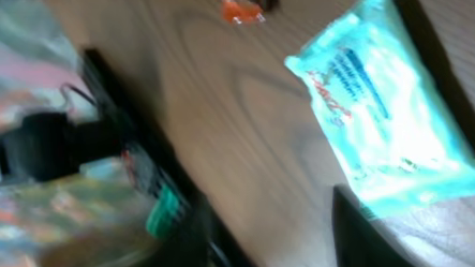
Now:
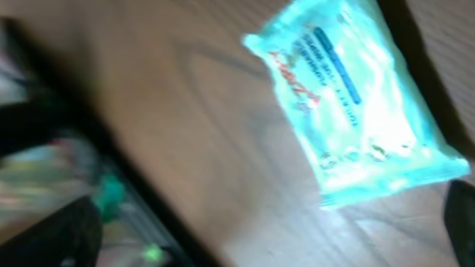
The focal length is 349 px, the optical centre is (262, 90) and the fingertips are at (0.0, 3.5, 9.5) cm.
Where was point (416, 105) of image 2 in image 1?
[444, 121]
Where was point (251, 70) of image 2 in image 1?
[292, 89]
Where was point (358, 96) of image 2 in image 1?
[387, 111]
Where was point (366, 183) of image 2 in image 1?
[399, 196]
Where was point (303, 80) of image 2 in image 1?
[337, 97]
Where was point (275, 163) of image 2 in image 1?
[314, 177]
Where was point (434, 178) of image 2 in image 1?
[465, 192]
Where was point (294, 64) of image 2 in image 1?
[328, 82]
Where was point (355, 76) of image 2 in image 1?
[384, 93]
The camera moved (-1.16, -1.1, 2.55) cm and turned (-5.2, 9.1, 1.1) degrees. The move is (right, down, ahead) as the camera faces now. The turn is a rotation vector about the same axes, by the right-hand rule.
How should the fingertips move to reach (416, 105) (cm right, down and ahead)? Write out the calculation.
In image 1: (444, 121)
Lens distortion: small
Corrected for the turn = (444, 121) rotated by (5.2, -9.1, -1.1) degrees = (378, 85)
Parallax in x = 378 - 416 = -38 px
Pixels from centre = 378 - 262 = 116 px
Depth = (focal length * move right - pixels from centre * move ahead) / parallax = (349 * (-1.16) - 116 * 2.55) / (-38) = (-404.84 - 295.8) / (-38) = -700.64 / (-38) = 18.4 cm
Right of the camera = (x - centre x) * depth / focal length = (416 - 262) * 18.4 / 349 = 8.1 cm
Down from the camera = (y - centre y) * depth / focal length = (105 - 90) * 18.4 / 349 = 0.8 cm
From the fingertips = (right, down, depth) - fingertips = (8.1, 0.8, 18.4) - (0.0, 3.5, 9.5) = (8.1, -2.7, 8.9) cm
Would the fingertips close on that exact spot? no
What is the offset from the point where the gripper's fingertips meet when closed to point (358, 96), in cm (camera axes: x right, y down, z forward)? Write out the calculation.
In image 1: (387, 111)
Lens distortion: small
Corrected for the turn = (387, 111) rotated by (5.2, -9.1, -1.1) degrees = (327, 77)
Parallax in x = 327 - 358 = -31 px
Pixels from centre = 327 - 262 = 65 px
Depth = (focal length * move right - pixels from centre * move ahead) / parallax = (349 * (-1.16) - 65 * 2.55) / (-31) = (-404.84 - 165.75) / (-31) = -570.59 / (-31) = 18.4 cm
Right of the camera = (x - centre x) * depth / focal length = (358 - 262) * 18.4 / 349 = 5.1 cm
Down from the camera = (y - centre y) * depth / focal length = (96 - 90) * 18.4 / 349 = 0.3 cm
From the fingertips = (right, down, depth) - fingertips = (5.1, 0.3, 18.4) - (0.0, 3.5, 9.5) = (5.1, -3.2, 8.9) cm
Would the fingertips close on that exact spot? no
